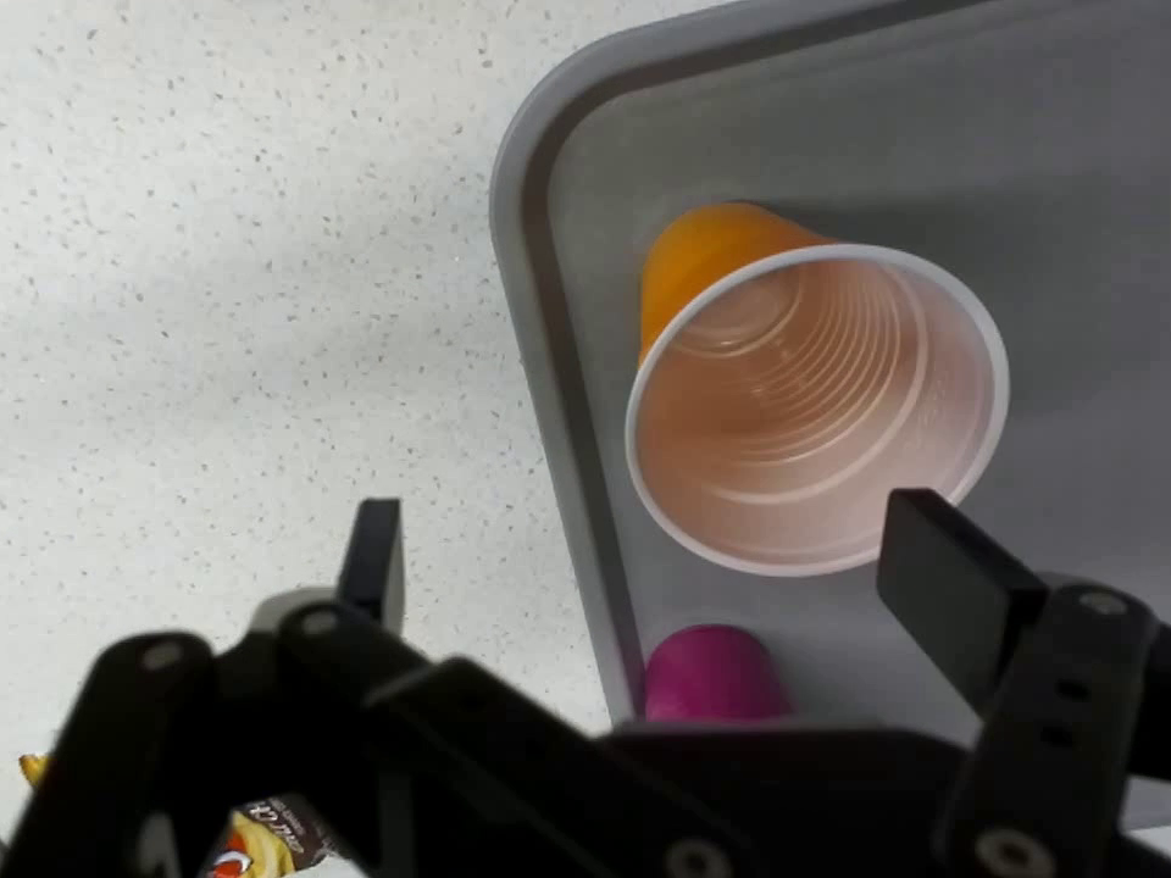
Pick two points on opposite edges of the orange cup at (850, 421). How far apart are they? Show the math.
Actual span ≈ 9.4 cm
Edge pixels: (640, 355), (987, 464)
Span in pixels = √((987 − 640)² + (464 − 355)²) = 364 px
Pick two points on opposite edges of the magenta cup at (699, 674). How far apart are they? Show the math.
Actual span ≈ 5.9 cm
Edge pixels: (644, 674), (778, 674)
Span in pixels = 778 − 644 = 134 px
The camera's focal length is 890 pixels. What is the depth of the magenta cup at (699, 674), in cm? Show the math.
Depth = focal length × actual span / span in pixels = 890 × 5.9 / 134 = 39.2 cm
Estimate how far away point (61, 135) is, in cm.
31.9
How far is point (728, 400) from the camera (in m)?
0.307
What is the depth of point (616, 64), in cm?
29.7
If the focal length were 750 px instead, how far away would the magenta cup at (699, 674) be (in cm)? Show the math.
Depth = focal length × actual span / span in pixels = 750 × 5.9 / 134 = 33.0 cm
